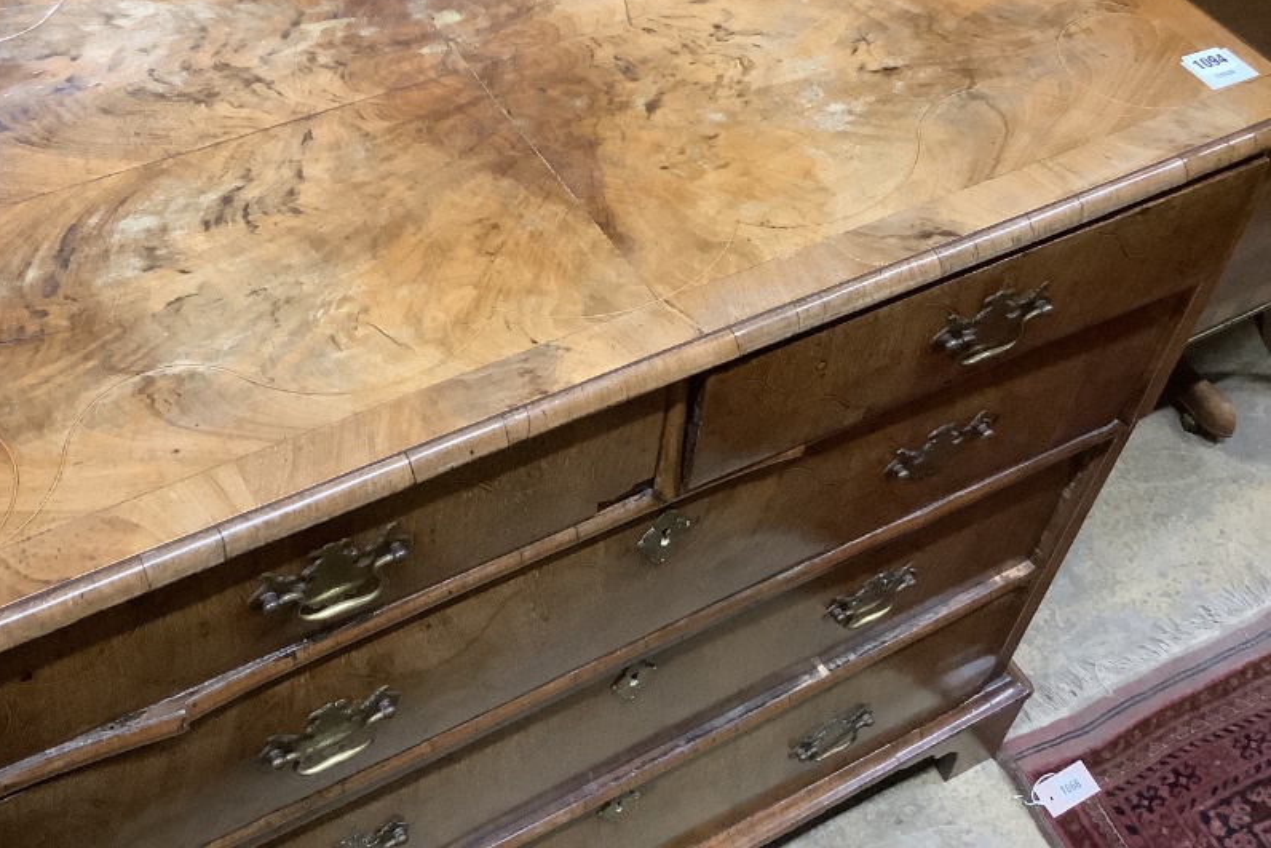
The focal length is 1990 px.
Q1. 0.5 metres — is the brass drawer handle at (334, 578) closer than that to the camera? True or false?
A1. false

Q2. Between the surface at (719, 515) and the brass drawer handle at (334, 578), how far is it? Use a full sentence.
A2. The surface at (719, 515) lies at a distance from the brass drawer handle at (334, 578) of about 0.31 metres.

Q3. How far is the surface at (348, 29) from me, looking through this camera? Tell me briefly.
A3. The surface at (348, 29) sits 1.41 metres from the camera.

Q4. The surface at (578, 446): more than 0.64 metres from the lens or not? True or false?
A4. true

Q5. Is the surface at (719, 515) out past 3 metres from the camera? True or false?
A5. false

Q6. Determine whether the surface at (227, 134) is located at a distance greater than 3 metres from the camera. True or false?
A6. false

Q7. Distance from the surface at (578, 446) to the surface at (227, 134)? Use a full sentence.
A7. distance from the surface at (227, 134) to the surface at (578, 446) is roughly 0.32 metres

